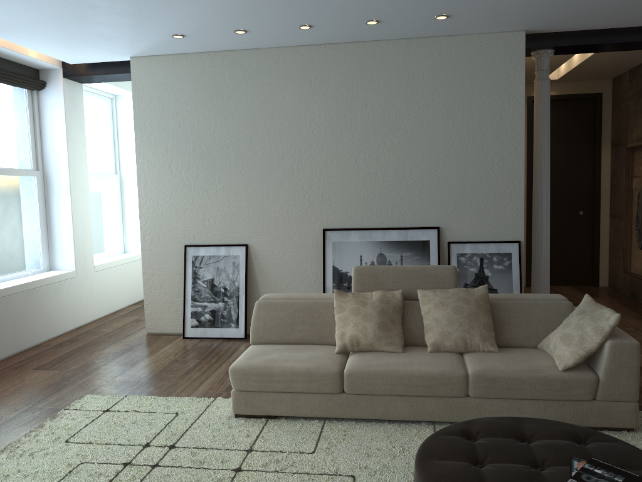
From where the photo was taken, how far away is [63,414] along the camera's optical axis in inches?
154

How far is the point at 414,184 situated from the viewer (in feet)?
18.3

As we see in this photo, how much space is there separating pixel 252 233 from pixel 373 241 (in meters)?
1.28

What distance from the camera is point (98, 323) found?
22.1 ft

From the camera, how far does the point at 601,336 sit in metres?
3.38

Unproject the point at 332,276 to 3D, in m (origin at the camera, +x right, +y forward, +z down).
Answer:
(0.12, 5.69, 0.36)

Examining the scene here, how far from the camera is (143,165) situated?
19.7 feet

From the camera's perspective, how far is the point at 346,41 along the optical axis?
18.1ft

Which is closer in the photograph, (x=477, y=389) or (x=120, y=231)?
(x=477, y=389)

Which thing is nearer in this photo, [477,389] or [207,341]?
[477,389]

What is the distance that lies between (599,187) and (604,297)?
1.67 meters

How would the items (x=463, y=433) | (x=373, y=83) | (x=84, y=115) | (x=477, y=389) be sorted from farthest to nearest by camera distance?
(x=84, y=115), (x=373, y=83), (x=477, y=389), (x=463, y=433)

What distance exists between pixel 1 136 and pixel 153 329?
102 inches

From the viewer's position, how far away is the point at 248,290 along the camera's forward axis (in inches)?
234

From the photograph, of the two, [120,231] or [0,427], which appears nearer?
[0,427]

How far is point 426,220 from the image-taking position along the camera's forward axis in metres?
5.60

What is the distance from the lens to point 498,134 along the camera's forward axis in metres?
5.42

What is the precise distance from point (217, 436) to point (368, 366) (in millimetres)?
1051

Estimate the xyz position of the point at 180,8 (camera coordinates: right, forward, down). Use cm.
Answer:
(-111, 440, -184)

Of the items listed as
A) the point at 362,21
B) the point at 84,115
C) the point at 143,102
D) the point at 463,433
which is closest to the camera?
the point at 463,433

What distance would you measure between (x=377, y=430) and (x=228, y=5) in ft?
10.9

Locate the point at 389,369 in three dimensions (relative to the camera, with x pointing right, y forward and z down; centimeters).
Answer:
(44, 359, 83)

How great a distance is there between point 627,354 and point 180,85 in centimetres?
477
